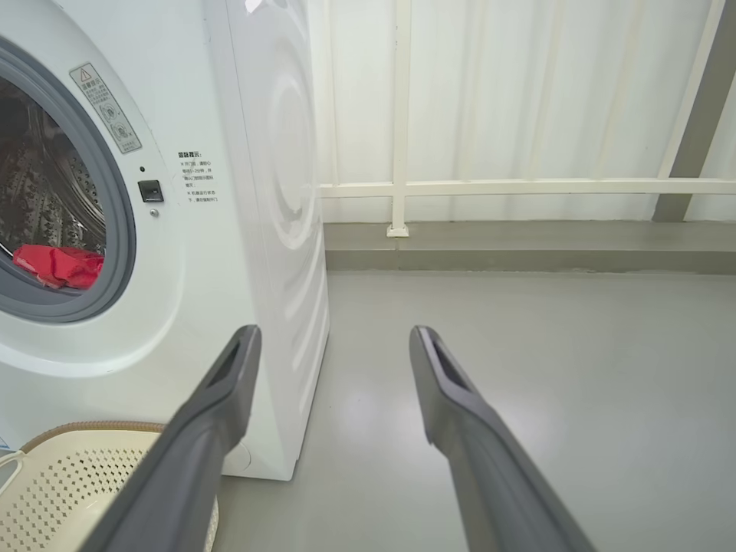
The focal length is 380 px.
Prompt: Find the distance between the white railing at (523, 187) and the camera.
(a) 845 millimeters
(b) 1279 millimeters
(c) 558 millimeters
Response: (b)

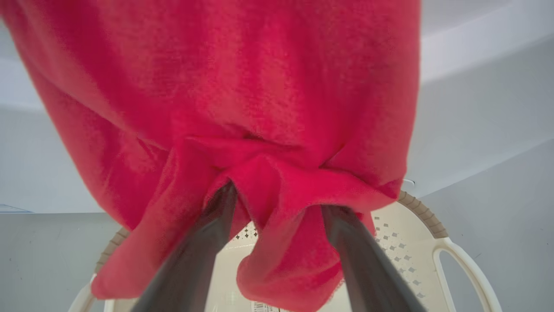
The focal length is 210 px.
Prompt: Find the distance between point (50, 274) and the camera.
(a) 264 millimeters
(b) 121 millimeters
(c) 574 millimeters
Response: (a)

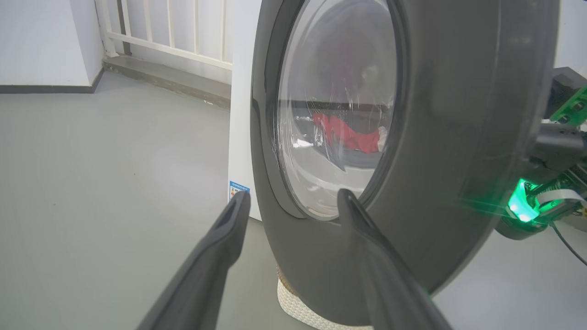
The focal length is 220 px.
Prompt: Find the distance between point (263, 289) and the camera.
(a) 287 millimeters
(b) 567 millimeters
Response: (b)

